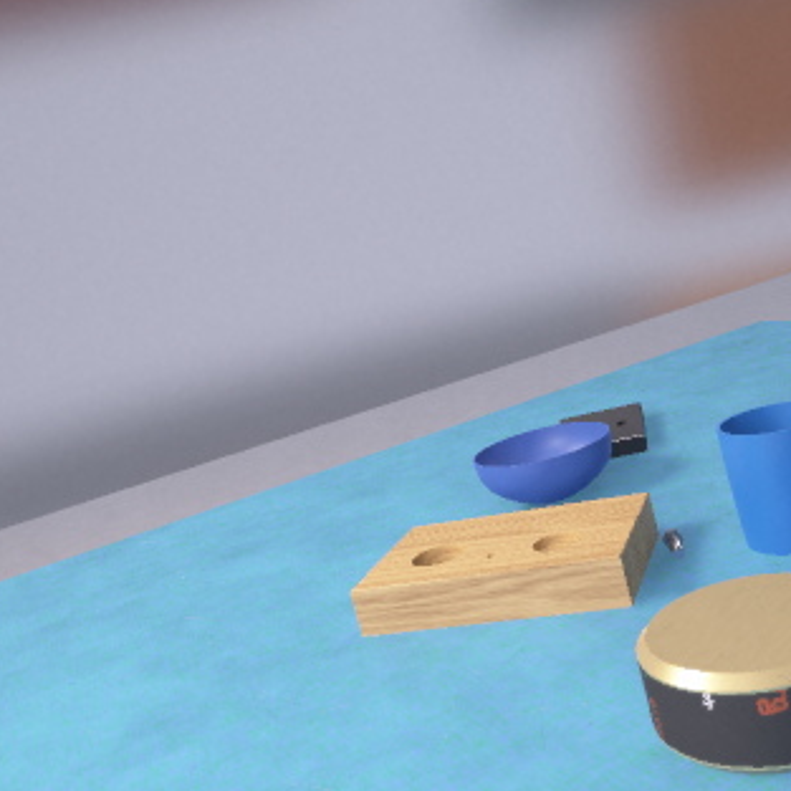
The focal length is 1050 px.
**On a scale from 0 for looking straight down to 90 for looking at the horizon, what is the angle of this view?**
81°.

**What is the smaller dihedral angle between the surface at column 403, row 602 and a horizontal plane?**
90°.

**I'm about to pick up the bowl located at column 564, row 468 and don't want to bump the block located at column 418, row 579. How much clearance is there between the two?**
2.3in.

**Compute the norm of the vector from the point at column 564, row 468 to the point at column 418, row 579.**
6.3in.

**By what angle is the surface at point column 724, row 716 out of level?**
90°.

